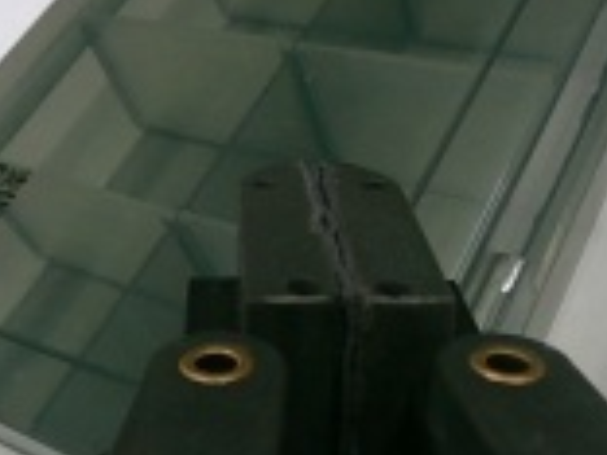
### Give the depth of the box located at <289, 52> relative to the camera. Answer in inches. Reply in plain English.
The distance from the camera to the box located at <289, 52> is 7.3 in.

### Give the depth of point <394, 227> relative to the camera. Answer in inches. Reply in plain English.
The distance from the camera to point <394, 227> is 4.0 in.

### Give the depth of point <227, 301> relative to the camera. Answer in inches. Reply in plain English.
The distance from the camera to point <227, 301> is 3.9 in.

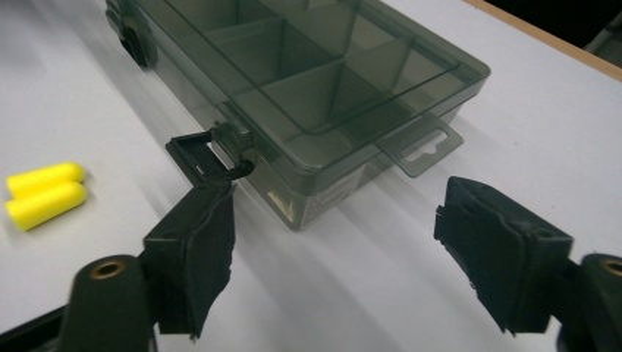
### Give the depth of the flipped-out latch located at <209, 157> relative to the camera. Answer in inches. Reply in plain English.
The distance from the camera to the flipped-out latch located at <209, 157> is 5.1 in.

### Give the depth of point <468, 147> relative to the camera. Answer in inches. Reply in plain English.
The distance from the camera to point <468, 147> is 7.9 in.

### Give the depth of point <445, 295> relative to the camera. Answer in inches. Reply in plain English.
The distance from the camera to point <445, 295> is 5.4 in.

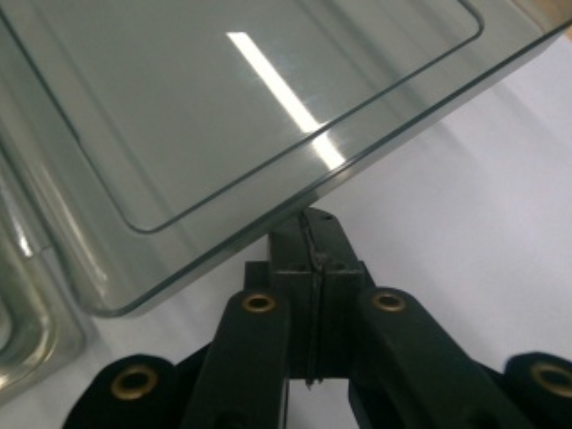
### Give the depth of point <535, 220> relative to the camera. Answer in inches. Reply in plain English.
The distance from the camera to point <535, 220> is 5.2 in.

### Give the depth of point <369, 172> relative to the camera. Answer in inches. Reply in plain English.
The distance from the camera to point <369, 172> is 5.1 in.

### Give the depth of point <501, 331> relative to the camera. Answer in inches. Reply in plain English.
The distance from the camera to point <501, 331> is 4.6 in.

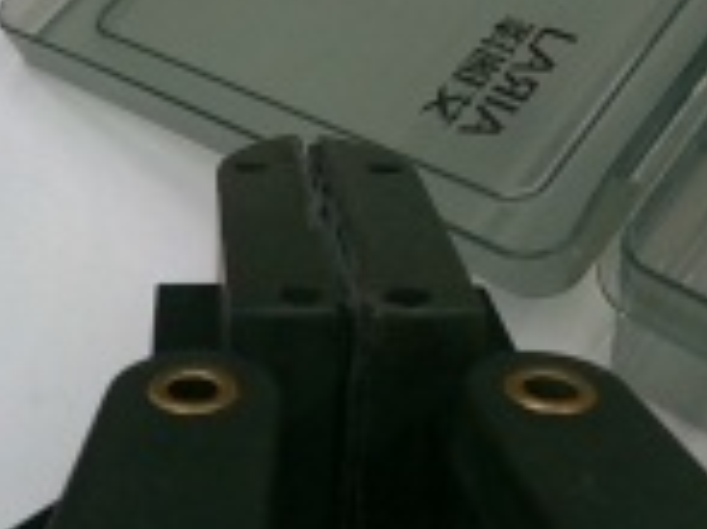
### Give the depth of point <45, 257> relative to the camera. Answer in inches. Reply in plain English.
The distance from the camera to point <45, 257> is 7.8 in.

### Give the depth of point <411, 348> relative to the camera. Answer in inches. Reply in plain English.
The distance from the camera to point <411, 348> is 3.4 in.

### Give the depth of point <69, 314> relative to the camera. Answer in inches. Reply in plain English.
The distance from the camera to point <69, 314> is 7.6 in.

